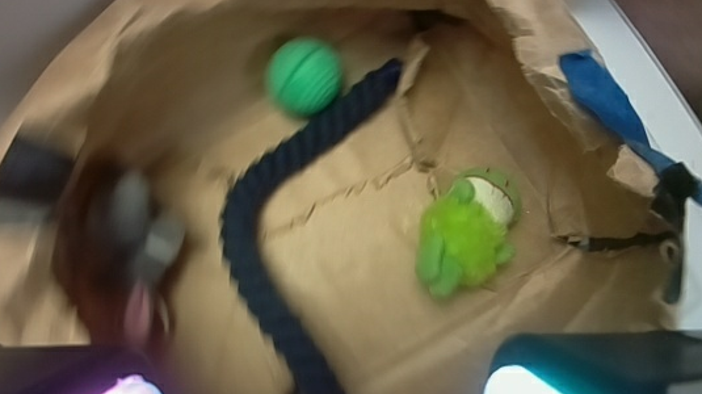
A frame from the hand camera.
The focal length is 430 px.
Input: From this vantage point, how far off is the round teal textured ball? Roughly is fine.
Output: The round teal textured ball appears at a camera distance of 231 millimeters.
Input: How wide do my fingers need to spread to hold the round teal textured ball? Roughly is fine.
Output: For the round teal textured ball, the width is 43 millimeters.
Input: What's the z-distance of the green animal from the camera? Roughly is fine.
Output: The estimated depth of the green animal from the camera is 206 millimeters.
Input: How far off is the green animal @ (466,235) from the round teal textured ball @ (305,76)? Roughly is fine.
Output: Measured point to point, the round teal textured ball and the green animal are 117 millimeters apart.
Input: Can you tell how far the crumpled brown paper bowl is from the camera? Roughly is fine.
Output: The distance between the lens and the crumpled brown paper bowl is 230 millimeters.
